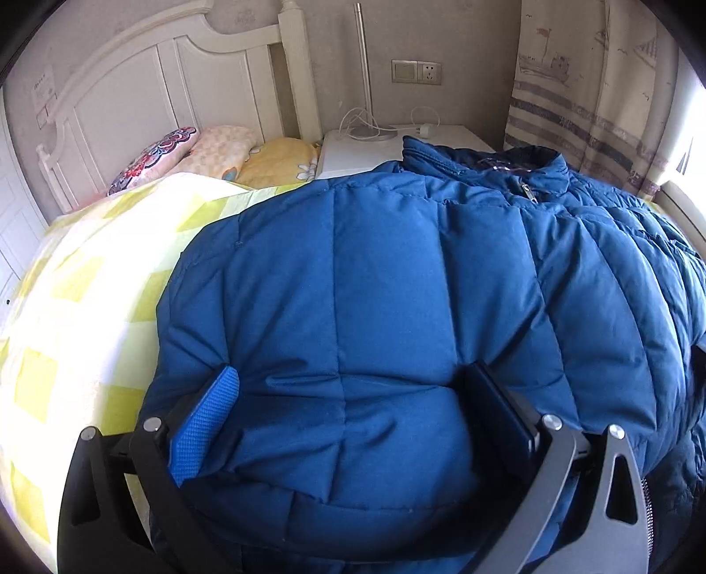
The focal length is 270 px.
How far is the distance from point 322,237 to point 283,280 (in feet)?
0.089

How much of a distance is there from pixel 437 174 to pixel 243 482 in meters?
0.239

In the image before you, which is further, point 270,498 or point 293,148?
point 293,148

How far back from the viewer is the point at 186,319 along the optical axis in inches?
4.29

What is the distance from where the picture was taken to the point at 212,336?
107mm

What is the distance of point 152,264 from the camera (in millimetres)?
202

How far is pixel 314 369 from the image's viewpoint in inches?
3.73

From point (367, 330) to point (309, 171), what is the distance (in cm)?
63.6

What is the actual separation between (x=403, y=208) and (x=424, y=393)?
88 mm

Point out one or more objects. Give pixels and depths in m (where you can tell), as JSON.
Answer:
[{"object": "bed", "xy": [88, 273]}, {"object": "blue padded jacket", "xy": [397, 282], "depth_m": 0.110}, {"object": "pillows", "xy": [212, 154], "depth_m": 0.610}]

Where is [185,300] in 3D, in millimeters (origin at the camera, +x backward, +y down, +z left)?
(-116, 4, 82)

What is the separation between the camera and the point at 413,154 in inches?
8.78

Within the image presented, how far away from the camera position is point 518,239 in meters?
0.118

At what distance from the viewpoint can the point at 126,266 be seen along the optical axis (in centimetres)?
18.0

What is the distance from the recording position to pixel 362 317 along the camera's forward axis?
10.3cm

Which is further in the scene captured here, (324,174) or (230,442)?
(324,174)

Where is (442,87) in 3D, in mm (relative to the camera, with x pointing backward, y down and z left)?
(-698, -696, -308)

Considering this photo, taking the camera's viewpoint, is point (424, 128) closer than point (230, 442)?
No
